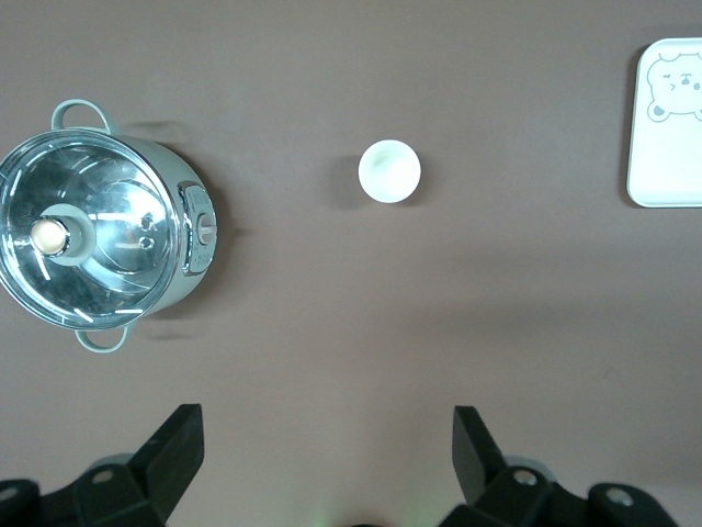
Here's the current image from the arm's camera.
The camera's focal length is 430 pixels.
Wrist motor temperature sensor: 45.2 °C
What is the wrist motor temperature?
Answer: 45.2 °C
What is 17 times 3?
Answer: It's 51
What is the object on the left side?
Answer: It is a pale electric cooking pot with a glass lid.
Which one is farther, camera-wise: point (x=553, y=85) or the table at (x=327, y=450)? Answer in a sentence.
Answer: That would be the table at (x=327, y=450).
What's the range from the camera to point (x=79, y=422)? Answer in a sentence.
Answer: It's roughly 692 mm from the lens.
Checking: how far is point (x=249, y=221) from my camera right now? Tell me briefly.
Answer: 630 mm or so.
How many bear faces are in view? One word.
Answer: One
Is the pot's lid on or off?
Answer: The lid is on the pot.
